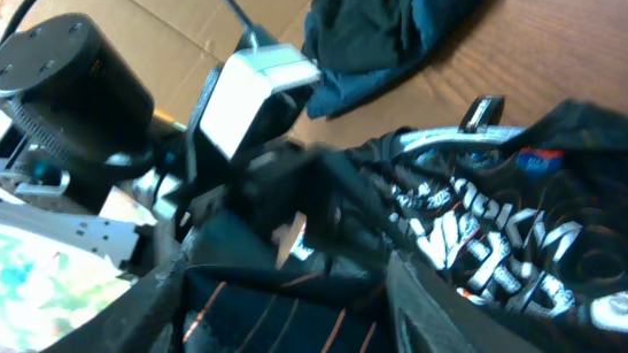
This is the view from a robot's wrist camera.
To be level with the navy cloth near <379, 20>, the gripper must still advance 17 inches.
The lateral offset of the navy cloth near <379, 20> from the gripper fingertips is 5 inches to the right.
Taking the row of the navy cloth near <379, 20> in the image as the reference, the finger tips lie below it.
